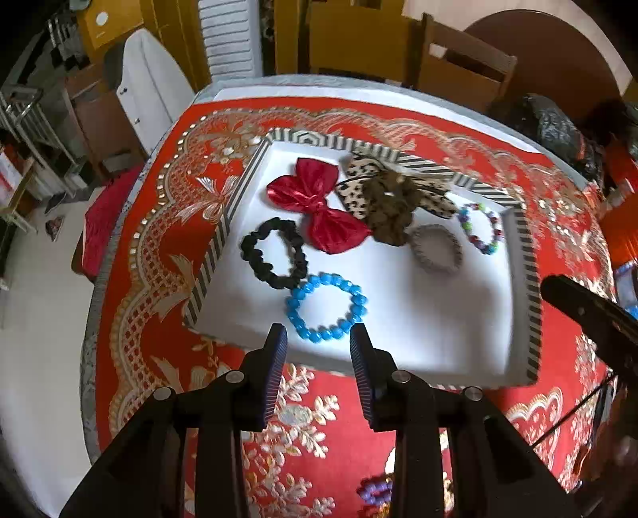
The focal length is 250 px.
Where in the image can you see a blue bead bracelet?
(326, 307)

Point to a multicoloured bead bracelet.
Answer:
[481,228]

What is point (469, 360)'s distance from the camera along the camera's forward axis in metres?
0.19

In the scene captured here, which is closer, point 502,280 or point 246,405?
point 246,405

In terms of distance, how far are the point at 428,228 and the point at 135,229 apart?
1.085 ft

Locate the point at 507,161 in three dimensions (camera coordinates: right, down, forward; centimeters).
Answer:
(35.0, -19.9, 32.4)

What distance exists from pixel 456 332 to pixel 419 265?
7.6 centimetres

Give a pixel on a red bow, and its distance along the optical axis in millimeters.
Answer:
[319, 205], 219 millimeters

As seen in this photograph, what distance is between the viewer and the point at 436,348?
0.648 feet

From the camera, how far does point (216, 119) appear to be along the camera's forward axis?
302 mm

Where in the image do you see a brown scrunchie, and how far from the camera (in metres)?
(389, 207), 0.226 metres

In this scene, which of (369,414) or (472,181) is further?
(472,181)

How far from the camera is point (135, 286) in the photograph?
201 millimetres

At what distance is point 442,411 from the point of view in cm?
6.4

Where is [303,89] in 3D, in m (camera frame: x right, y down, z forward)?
(-0.029, -0.309, 0.344)

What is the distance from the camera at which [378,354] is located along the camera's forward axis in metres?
0.10

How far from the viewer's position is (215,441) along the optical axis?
1.95 inches

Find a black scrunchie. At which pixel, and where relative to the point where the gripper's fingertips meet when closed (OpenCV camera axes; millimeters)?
[275, 254], offset (-40, -47, 91)

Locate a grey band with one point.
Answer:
(437, 249)

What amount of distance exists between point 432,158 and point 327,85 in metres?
0.24

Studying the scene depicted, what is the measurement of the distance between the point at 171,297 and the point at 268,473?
0.602 ft

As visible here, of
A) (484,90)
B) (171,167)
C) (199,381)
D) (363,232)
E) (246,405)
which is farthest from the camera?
(484,90)

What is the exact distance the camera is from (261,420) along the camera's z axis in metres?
0.07
